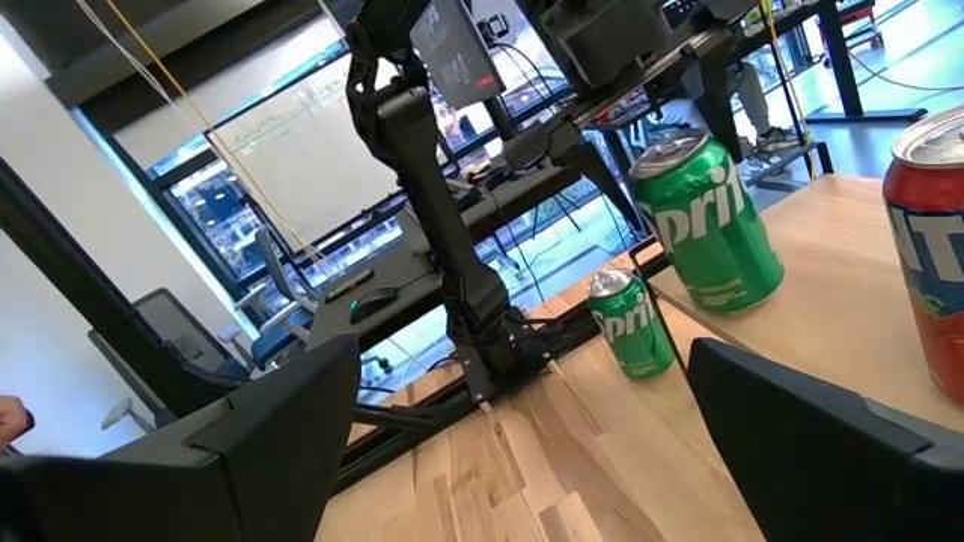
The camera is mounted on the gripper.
[request] how far forward must the claw go to be level with the red can near [925, 173]
(in metres)
[reply] Approximately 0.079 meters.
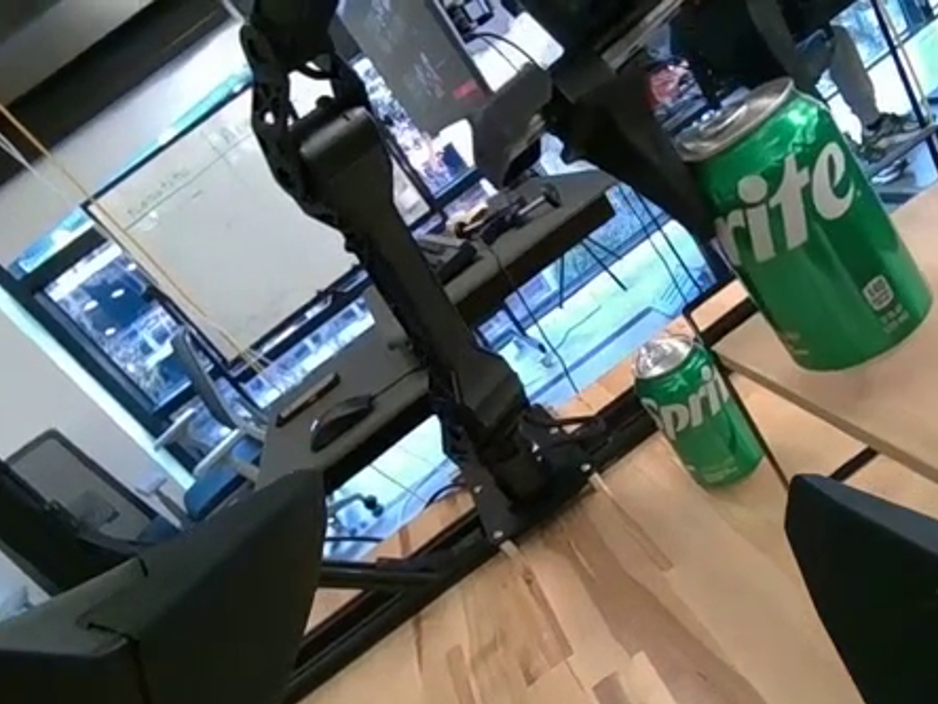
[request] how far forward must the claw go to be level with the can near [818, 254]
(in metres)
[reply] Approximately 0.191 meters.
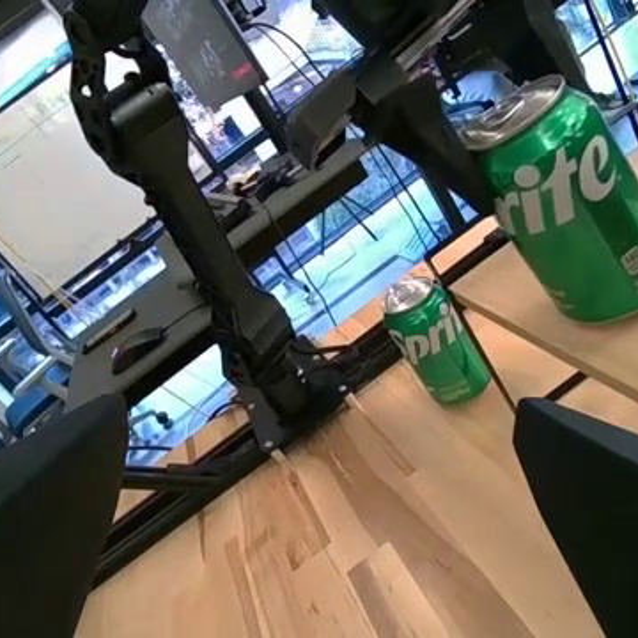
[request] how far forward must the claw go to be level with the green can near [422, 321]
(in metres)
[reply] Approximately 0.383 meters.
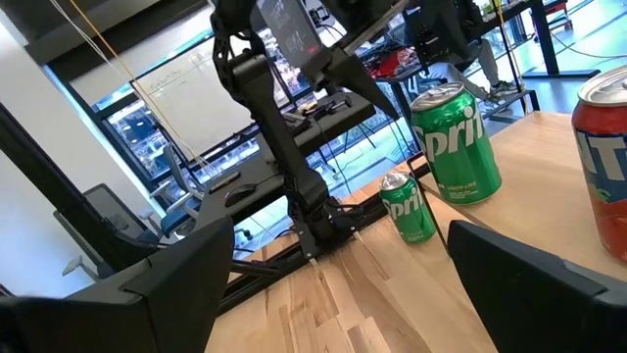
[request] how far forward must the claw go to be level with the red can near [600, 114]
(in metres)
[reply] Approximately 0.078 meters.
